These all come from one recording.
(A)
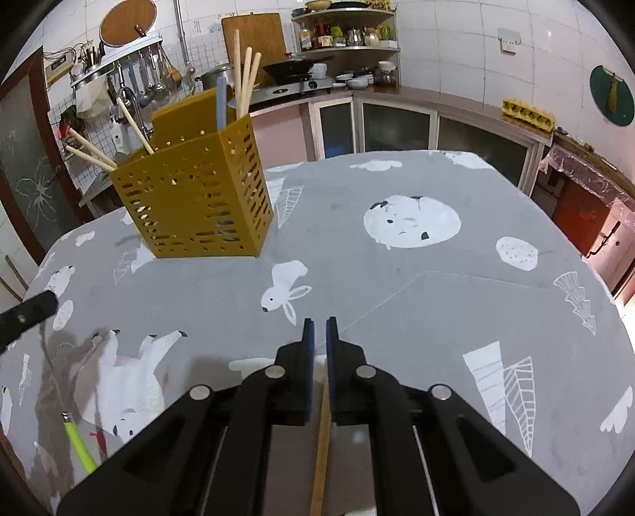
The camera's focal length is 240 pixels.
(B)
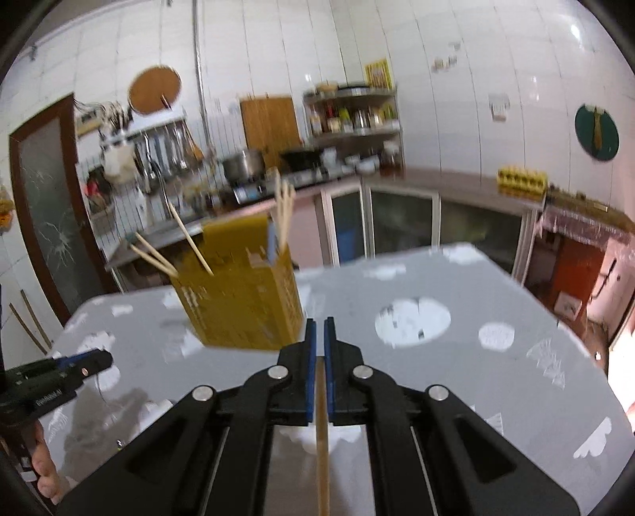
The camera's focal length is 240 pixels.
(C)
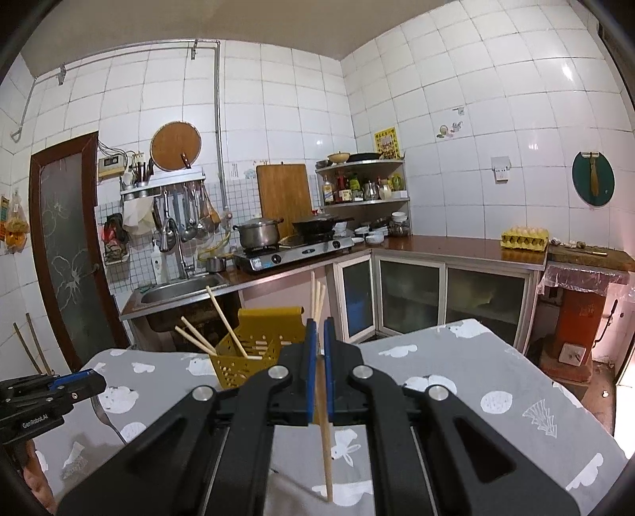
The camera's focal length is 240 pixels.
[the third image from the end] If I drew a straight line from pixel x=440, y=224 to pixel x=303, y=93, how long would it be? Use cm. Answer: As the crow flies, pixel x=440, y=224 to pixel x=303, y=93 is 125.3 centimeters.
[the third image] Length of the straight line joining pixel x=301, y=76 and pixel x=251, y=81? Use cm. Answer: Measured in 3D, the distance from pixel x=301, y=76 to pixel x=251, y=81 is 52.4 centimeters.
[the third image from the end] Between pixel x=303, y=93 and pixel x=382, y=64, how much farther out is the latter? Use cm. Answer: The extra depth of pixel x=382, y=64 over pixel x=303, y=93 is 18.4 centimeters.
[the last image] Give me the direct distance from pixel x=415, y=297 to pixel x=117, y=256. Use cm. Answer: As the crow flies, pixel x=415, y=297 to pixel x=117, y=256 is 183.3 centimeters.
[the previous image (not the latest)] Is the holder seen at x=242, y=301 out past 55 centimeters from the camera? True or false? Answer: False
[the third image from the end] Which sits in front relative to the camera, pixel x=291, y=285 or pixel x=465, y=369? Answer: The nearer to the camera, of pixel x=291, y=285 and pixel x=465, y=369, is pixel x=465, y=369.
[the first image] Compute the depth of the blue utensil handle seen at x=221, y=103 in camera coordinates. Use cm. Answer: The picture puts the blue utensil handle seen at x=221, y=103 at a depth of 15.2 centimeters.
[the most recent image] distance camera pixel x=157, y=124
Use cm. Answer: From where the picture was taken, pixel x=157, y=124 is about 122.4 centimeters away.
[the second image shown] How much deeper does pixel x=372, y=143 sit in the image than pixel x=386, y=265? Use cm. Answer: Seen from the camera, pixel x=372, y=143 lies further off than pixel x=386, y=265 by about 143.3 centimeters.
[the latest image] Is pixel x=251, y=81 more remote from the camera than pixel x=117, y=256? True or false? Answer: True
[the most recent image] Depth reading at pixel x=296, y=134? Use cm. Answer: From where the picture was taken, pixel x=296, y=134 is about 185.6 centimeters away.
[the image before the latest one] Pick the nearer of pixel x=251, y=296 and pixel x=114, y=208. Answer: Of pixel x=251, y=296 and pixel x=114, y=208, nearest the camera position is pixel x=251, y=296.
